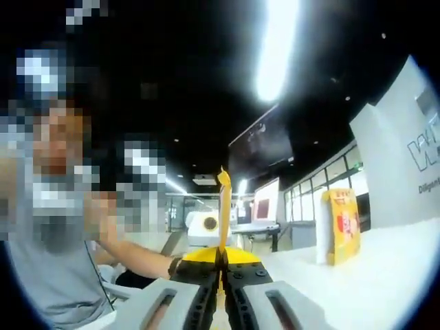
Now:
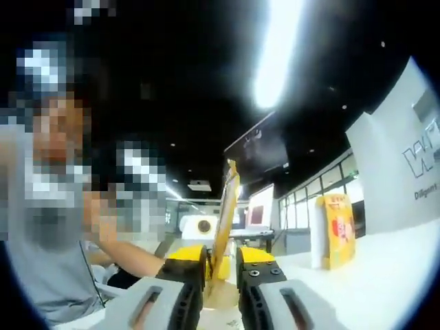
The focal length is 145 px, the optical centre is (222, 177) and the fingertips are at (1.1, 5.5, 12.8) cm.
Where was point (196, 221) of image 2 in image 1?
[202, 217]
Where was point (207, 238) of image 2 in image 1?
[213, 235]
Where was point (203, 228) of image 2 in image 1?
[209, 225]
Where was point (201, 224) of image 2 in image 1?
[207, 221]
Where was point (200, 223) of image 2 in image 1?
[206, 220]
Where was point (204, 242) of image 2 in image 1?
[211, 239]
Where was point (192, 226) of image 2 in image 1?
[199, 223]
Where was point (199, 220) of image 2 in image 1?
[205, 217]
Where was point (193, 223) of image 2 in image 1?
[199, 220]
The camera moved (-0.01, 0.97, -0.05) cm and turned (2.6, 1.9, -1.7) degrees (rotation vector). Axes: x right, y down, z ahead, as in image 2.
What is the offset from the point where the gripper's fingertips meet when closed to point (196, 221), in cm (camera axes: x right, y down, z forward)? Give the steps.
In image 1: (202, 217)
Lens distortion: small
With the camera's turn undone = (202, 217) rotated by (-2.6, -1.9, 1.7) degrees = (195, 224)
Disparity in y = 224 − 221 = 3 px, too small to triangulate
Depth by eye ≈ 26.5 cm
Right of the camera ≈ -5.1 cm
Down from the camera ≈ 8.3 cm
From the fingertips = (right, down, depth) − fingertips = (-5.1, 8.3, 26.5) − (1.1, 5.5, 12.8) = (-6.2, 2.8, 13.7) cm
Between the fingers? no
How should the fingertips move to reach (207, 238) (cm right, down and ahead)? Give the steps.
In image 1: (213, 235)
Lens distortion: small
With the camera's turn undone = (213, 235) rotated by (-2.6, -1.9, 1.7) degrees = (206, 243)
Disparity in y = 243 − 238 = 5 px, too small to triangulate
Depth by eye ≈ 24.0 cm
Right of the camera ≈ -2.8 cm
Down from the camera ≈ 10.8 cm
From the fingertips = (right, down, depth) − fingertips = (-2.8, 10.8, 24.0) − (1.1, 5.5, 12.8) = (-3.9, 5.3, 11.2) cm
Between the fingers? no
